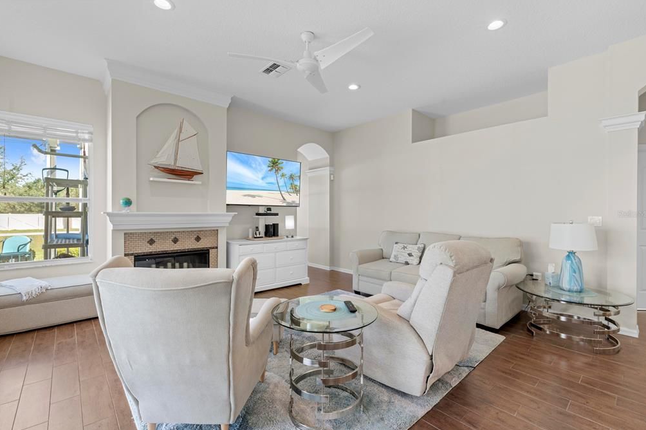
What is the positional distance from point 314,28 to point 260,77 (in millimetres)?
1251

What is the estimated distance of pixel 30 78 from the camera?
3.46m

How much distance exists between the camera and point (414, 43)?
118 inches

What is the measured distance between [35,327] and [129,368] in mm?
2686

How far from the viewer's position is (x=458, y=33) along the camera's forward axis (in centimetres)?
283

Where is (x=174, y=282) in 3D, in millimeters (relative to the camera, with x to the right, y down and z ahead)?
(-652, 296, 1291)

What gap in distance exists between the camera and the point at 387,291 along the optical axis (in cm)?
277

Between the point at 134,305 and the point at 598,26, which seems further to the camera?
the point at 598,26

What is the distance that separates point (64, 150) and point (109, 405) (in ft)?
11.0

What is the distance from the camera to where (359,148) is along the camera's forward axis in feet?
19.3

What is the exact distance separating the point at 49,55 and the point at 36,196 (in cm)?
165

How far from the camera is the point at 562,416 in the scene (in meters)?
1.83

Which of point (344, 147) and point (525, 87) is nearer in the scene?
point (525, 87)

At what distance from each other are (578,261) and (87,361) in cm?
473

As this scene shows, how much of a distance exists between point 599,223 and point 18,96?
6.75m

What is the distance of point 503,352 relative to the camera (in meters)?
2.67

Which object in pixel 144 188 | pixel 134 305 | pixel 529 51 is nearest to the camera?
pixel 134 305

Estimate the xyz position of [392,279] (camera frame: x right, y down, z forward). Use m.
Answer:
(0.95, 0.87, 3.98)

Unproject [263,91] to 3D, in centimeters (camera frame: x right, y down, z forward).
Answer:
(-86, -178, 421)

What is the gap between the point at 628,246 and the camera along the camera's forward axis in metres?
3.03

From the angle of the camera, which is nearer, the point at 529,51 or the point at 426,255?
the point at 426,255

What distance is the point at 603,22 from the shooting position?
2.66m

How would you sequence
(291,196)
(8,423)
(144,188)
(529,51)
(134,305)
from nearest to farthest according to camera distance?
(134,305) → (8,423) → (529,51) → (144,188) → (291,196)
